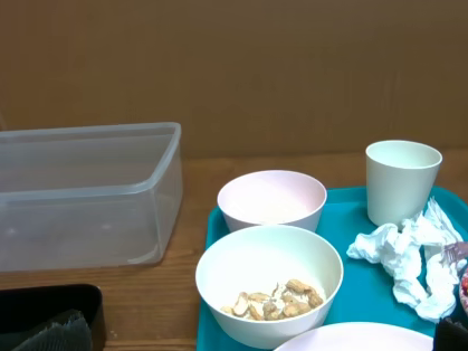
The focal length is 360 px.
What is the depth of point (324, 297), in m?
0.300
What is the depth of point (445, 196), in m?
0.437
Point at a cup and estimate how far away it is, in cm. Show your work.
Location: (401, 191)
Opposite edges: (366, 182), (432, 182)
Span in pixels = 432 - 366 = 66 px
True span ~ 6.3 cm
Depth = focal length * true span / span in pixels = 360 * 6.3 / 66 = 34.4 cm
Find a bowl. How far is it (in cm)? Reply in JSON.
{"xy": [267, 255], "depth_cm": 33.1}
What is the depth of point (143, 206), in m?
0.334
